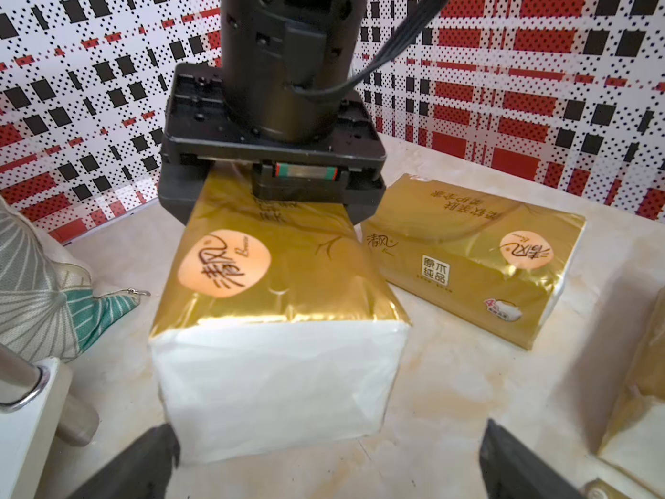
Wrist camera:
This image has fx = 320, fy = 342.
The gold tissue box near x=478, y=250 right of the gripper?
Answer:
yes
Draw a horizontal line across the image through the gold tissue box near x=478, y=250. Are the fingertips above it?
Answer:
no
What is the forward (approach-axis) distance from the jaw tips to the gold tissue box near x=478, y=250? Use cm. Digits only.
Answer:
15.2
